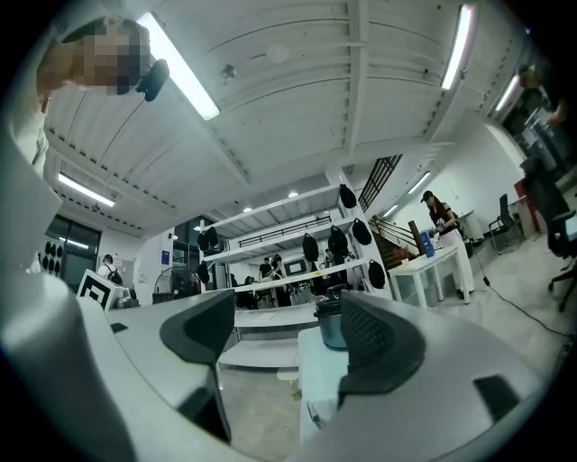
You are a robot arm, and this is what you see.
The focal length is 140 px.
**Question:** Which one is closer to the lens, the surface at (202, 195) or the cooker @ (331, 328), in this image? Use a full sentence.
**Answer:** Looking at the surface at (202, 195) and the cooker @ (331, 328), what sits nearer the lens is the cooker @ (331, 328).

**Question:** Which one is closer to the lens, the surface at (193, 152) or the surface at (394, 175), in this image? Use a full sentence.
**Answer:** Looking at the surface at (193, 152) and the surface at (394, 175), what sits nearer the lens is the surface at (193, 152).

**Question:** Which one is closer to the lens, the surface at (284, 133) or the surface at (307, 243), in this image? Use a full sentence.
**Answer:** Looking at the surface at (284, 133) and the surface at (307, 243), what sits nearer the lens is the surface at (307, 243).

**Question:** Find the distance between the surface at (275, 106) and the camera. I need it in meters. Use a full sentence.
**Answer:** The camera is separated from the surface at (275, 106) by 1.38 m.

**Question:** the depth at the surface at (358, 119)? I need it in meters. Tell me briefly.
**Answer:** The depth at the surface at (358, 119) is 1.48 m.

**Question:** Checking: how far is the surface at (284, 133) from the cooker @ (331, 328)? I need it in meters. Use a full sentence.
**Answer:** The vector from the surface at (284, 133) to the cooker @ (331, 328) has a length of 2.25 m.

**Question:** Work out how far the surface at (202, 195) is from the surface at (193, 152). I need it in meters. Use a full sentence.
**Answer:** Taking depth into account, the surface at (202, 195) and the surface at (193, 152) are 1.10 m apart.

